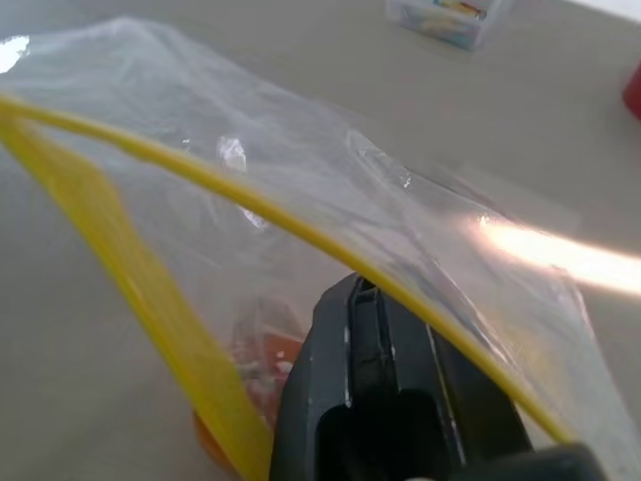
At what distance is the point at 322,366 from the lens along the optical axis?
0.068 metres

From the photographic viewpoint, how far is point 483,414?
0.188ft

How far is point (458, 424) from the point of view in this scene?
0.185ft

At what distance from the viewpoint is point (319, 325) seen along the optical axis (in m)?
0.075

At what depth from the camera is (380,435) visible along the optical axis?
62 millimetres

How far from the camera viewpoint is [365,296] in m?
0.079

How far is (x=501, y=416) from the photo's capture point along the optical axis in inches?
2.24

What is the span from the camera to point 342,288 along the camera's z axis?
8.3 cm

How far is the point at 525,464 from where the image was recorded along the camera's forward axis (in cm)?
4.7
